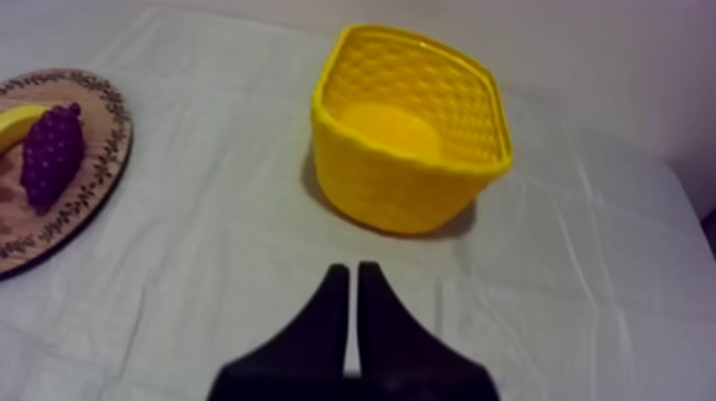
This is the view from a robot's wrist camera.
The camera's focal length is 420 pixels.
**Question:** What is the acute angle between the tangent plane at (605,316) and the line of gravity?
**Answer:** 90°

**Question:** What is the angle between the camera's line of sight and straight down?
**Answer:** 42°

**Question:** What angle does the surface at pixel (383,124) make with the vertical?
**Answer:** 86°

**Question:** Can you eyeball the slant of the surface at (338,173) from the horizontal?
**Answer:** 79°

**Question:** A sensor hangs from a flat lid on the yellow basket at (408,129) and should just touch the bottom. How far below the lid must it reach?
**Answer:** 0.11m

